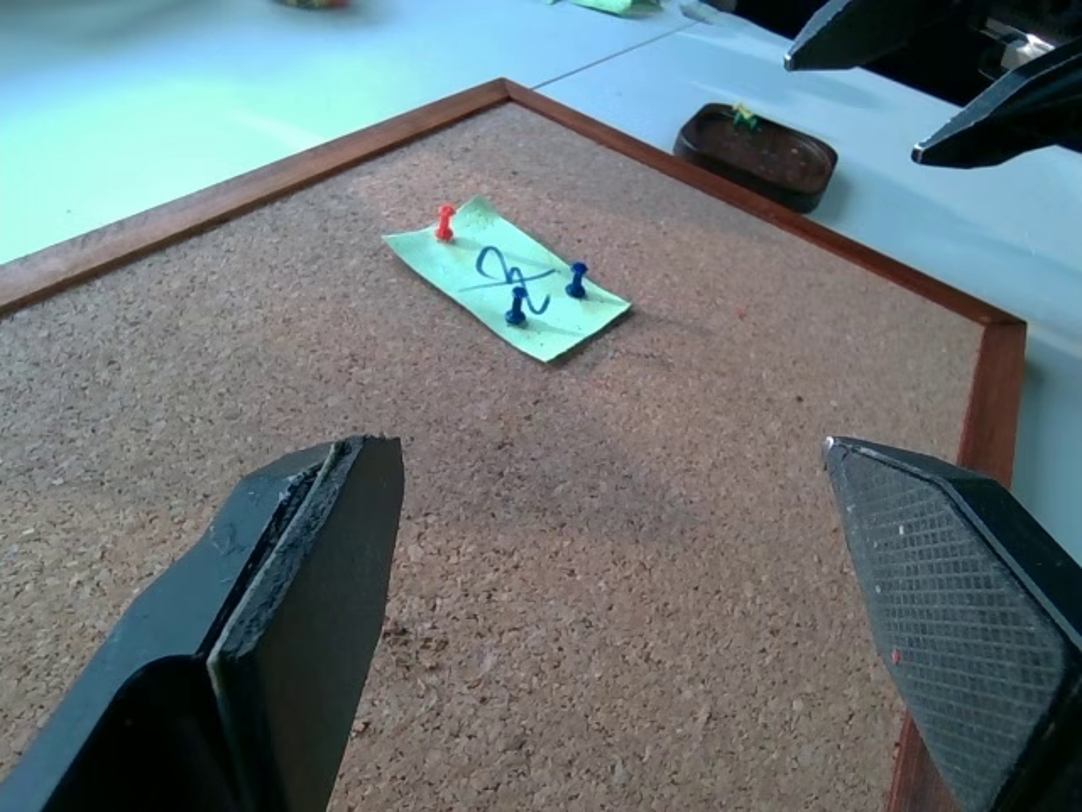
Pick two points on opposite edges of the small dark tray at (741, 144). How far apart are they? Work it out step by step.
Real span ≈ 8.8 cm
Edges: (688, 120), (827, 185)
Apparent span = √((827 − 688)² + (185 − 120)²) = 153 px
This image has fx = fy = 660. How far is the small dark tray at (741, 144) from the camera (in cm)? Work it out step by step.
Depth = focal length × real span ÷ apparent span = 660 × 8.8 ÷ 153 = 38.0 cm
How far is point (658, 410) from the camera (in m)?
0.220
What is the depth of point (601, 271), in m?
0.269
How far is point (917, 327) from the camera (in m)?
0.287
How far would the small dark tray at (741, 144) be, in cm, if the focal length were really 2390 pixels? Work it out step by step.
Depth = focal length × real span ÷ apparent span = 2390 × 8.8 ÷ 153 = 137.5 cm
